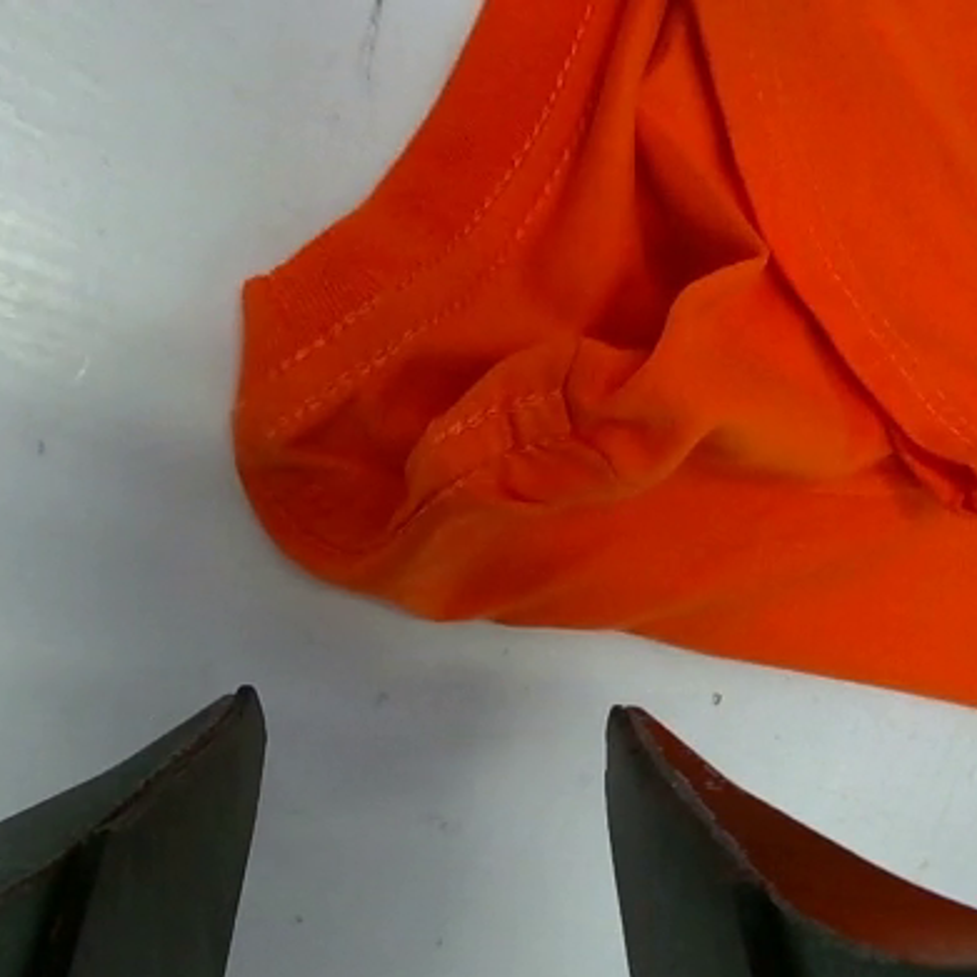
Where's the orange cloth near x=810, y=336 relative to the claw, left or right?
=> right
How far off is the orange cloth near x=810, y=336 from whoever took this picture? No need to be exact.
=> approximately 23 cm
